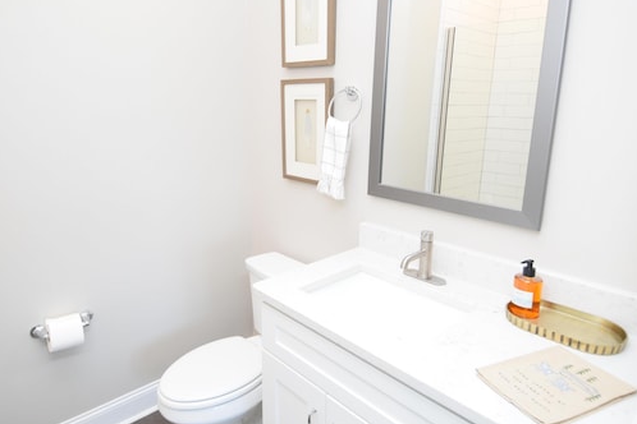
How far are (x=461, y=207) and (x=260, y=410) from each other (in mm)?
1226

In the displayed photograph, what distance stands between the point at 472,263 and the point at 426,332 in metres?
0.31

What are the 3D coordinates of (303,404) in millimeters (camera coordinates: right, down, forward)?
(-47, 574, 1244)

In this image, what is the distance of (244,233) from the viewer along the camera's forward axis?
2198 mm

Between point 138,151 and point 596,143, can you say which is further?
point 138,151

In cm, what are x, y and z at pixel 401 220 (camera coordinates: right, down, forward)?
(30, 3, 153)

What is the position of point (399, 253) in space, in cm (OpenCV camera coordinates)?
(30, 15, 154)

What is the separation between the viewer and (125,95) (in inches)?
64.0

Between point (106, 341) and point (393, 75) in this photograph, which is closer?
point (393, 75)

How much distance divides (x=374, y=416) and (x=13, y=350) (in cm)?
139

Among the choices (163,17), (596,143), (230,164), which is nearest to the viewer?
(596,143)

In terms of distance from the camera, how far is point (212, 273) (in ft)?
6.88

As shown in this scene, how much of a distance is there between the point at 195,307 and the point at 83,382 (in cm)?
56

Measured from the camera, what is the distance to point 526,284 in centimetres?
113

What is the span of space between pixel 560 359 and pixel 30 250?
1.74 meters

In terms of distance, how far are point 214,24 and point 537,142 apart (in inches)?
57.1

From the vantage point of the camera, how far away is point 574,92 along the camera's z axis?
3.59ft

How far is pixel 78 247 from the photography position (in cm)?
162

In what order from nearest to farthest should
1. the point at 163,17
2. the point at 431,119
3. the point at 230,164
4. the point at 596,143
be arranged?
the point at 596,143 < the point at 431,119 < the point at 163,17 < the point at 230,164

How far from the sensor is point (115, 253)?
1730 millimetres

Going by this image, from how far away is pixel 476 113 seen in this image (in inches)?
50.7

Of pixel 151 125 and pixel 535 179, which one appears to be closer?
pixel 535 179

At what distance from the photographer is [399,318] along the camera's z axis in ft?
4.17
